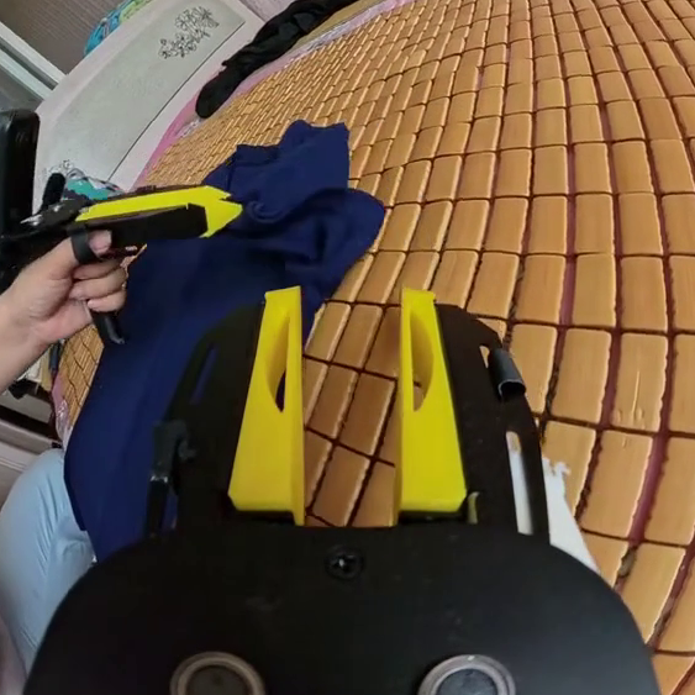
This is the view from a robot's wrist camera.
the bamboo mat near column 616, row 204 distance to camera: 5.0 inches
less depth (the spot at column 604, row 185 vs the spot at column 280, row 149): The spot at column 604, row 185
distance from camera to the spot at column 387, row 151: 9.5 inches
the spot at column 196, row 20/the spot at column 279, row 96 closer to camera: The spot at column 279, row 96
